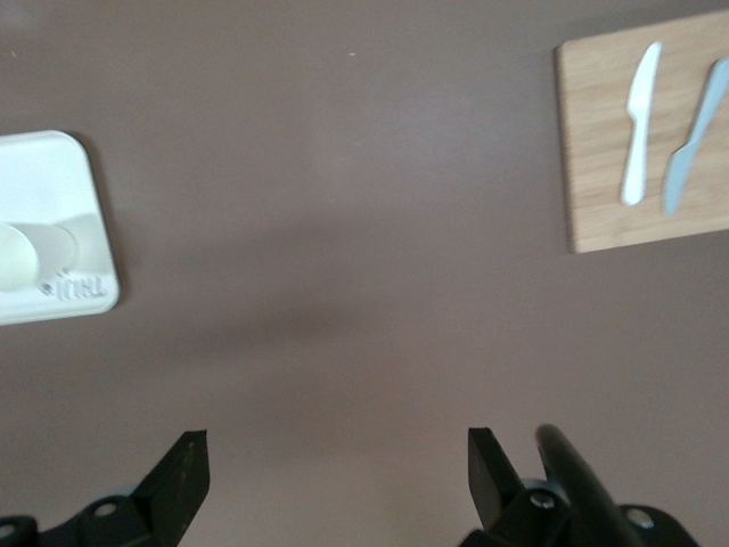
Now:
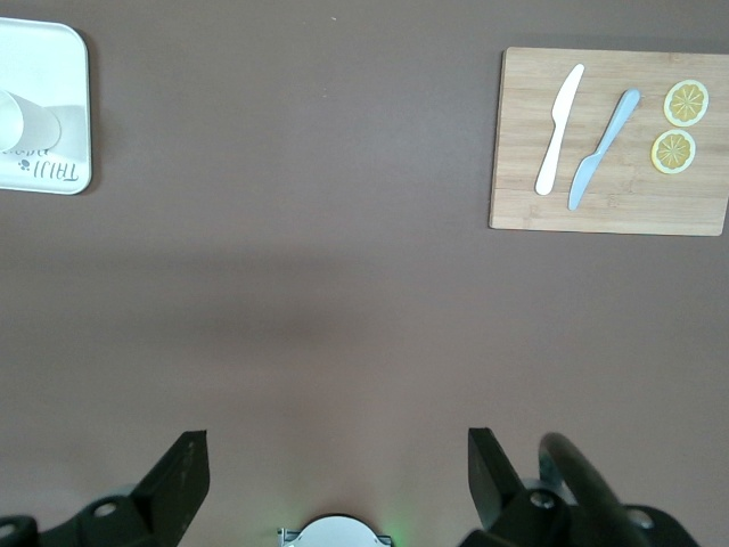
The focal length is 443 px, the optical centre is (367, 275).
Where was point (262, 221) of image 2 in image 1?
[314, 297]
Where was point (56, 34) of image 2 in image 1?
[50, 143]
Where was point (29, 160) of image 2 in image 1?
[50, 283]
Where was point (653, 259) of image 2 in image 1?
out of view
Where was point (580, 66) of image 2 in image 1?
[654, 46]
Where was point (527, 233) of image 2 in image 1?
[618, 249]
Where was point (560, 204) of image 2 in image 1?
[654, 210]
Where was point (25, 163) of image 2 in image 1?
[47, 287]
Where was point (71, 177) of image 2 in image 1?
[98, 292]
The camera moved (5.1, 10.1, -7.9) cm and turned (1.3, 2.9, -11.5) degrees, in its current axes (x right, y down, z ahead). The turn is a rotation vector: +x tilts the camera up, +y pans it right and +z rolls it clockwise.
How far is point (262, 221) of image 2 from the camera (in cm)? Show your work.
Same point in image 1: (314, 297)
Lens distortion: small
Corrected for the turn = (314, 297) rotated by (-1.3, -2.9, 11.5) degrees = (287, 294)
Parallax in y = 294 − 221 = 73 px
Pixels from centre = 294 − 275 = 19 px
Depth = (focal length × move down − pixels from centre × move ahead) ÷ parallax = (443 × 10.1 − 19 × (-7.9)) ÷ 73 = (4474.3 − (-150.1)) ÷ 73 = 4624.4 ÷ 73 = 63.3 cm
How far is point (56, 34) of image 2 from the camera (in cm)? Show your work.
Same point in image 1: (50, 143)
Lens distortion: small
Corrected for the turn = (50, 143) rotated by (-1.3, -2.9, 11.5) degrees = (51, 85)
Parallax in y = 85 − 34 = 51 px
Pixels from centre = 85 − 275 = -190 px
Depth = (focal length × move down − pixels from centre × move ahead) ÷ parallax = (443 × 10.1 − (-190) × (-7.9)) ÷ 51 = (4474.3 − 1501) ÷ 51 = 2973.3 ÷ 51 = 58.3 cm
